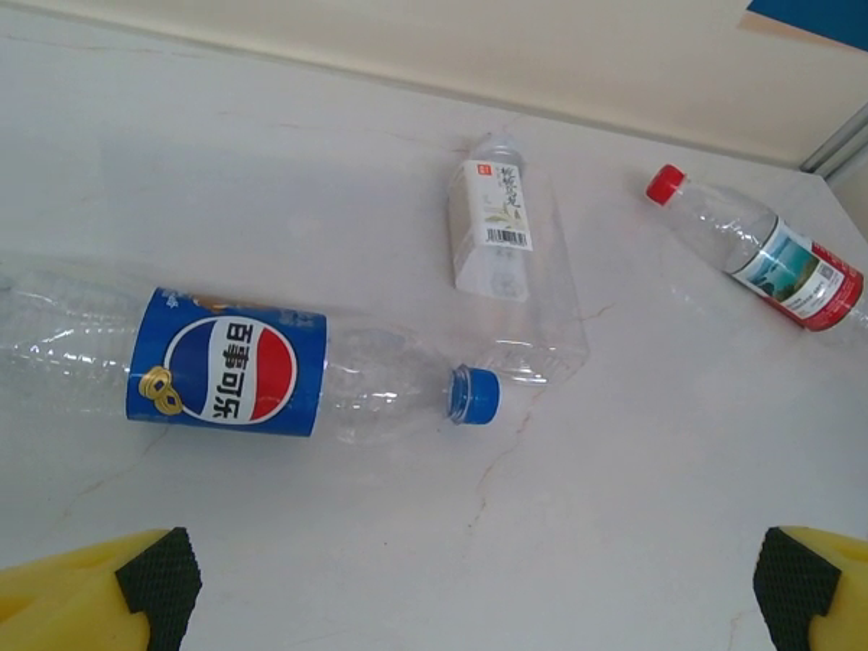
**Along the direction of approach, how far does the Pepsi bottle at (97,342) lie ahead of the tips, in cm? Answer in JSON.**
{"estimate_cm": 13.4}

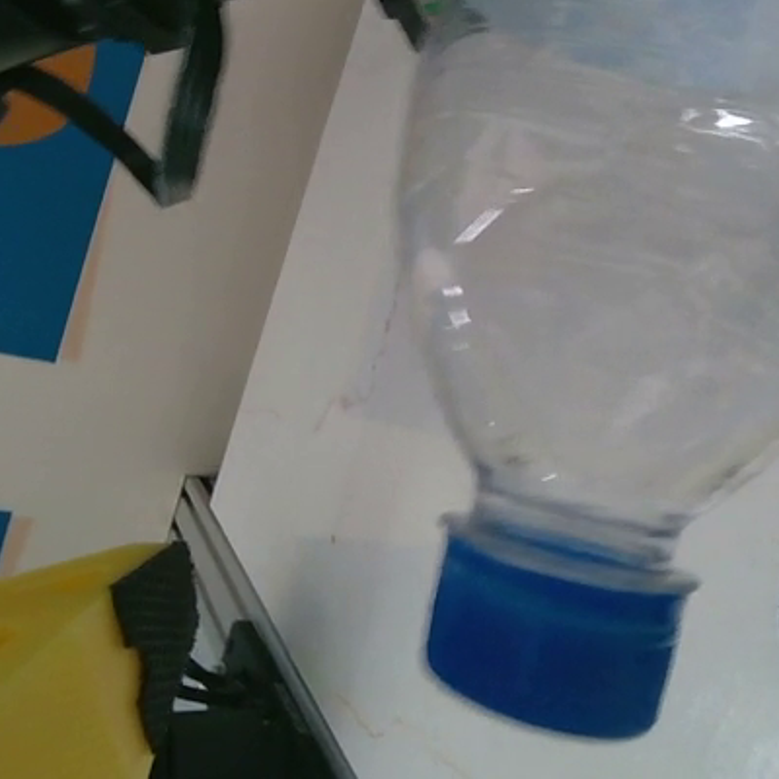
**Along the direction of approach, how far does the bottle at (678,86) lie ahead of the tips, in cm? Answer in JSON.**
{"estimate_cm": 2.2}

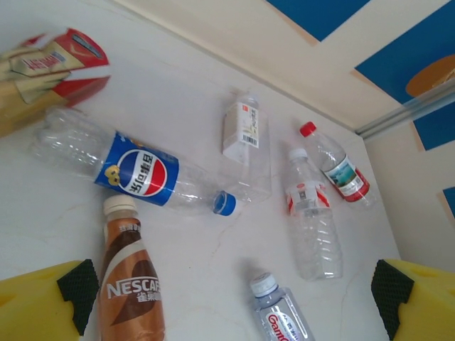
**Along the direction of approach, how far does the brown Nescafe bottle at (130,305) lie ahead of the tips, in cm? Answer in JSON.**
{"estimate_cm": 8.5}

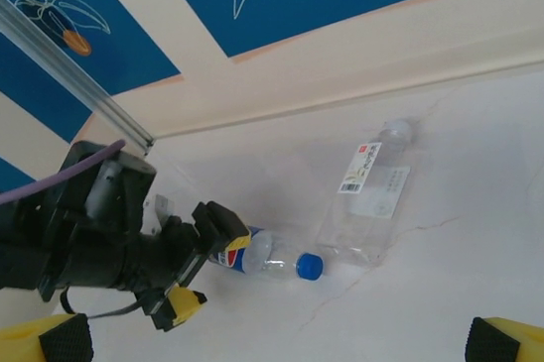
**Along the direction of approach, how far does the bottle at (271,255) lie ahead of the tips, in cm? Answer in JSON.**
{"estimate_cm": 33.0}

